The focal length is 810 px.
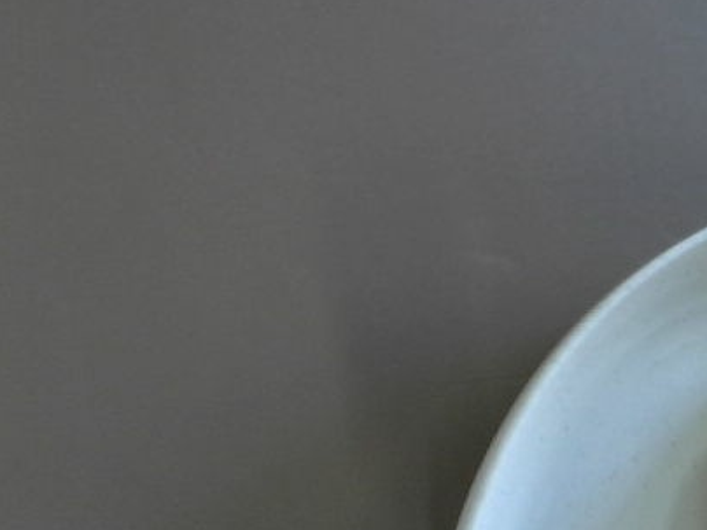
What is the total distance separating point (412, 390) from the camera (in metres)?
0.177

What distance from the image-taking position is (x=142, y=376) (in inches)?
6.80

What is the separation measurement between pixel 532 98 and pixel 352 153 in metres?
0.043

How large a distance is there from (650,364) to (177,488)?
0.341 feet

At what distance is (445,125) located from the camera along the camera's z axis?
0.182 metres

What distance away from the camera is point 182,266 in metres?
0.175

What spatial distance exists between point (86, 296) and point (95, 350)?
0.012 metres

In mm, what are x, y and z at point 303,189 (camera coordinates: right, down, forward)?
(-11, -16, 178)

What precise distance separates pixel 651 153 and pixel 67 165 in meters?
0.130

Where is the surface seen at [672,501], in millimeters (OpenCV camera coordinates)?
(69, 51, 175)

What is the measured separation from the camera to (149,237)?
17.5 cm

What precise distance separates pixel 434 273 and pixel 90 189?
0.250ft

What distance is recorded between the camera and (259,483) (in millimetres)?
173

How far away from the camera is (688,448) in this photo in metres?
0.176

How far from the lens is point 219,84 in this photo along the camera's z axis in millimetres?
178

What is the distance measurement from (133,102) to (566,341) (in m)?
0.106

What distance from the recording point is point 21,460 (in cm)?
16.9

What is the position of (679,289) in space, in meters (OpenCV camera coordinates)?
(0.070, 0.005, 0.174)
